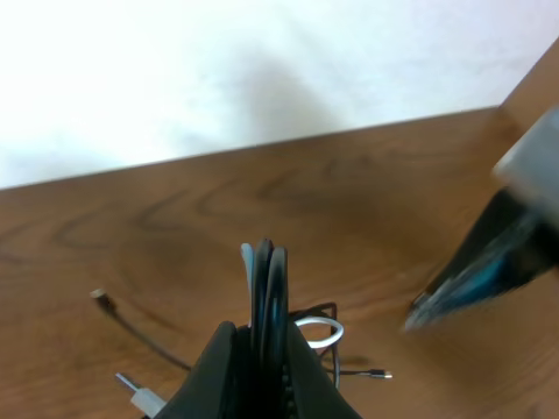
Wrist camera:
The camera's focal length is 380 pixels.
what depth is the white wall at (175,70) at
about 19.4 inches

In this picture, how far from the camera is the surface at (261,77)?
about 22.2 inches

How far is the white wall at (175,70) located from the surface at (188,390)?
about 19.5 inches

Does the gap between the lens and the surface at (553,79) exceed 44 inches?
nope

I want to know how far the surface at (85,116) is from the camera.
about 19.3 inches

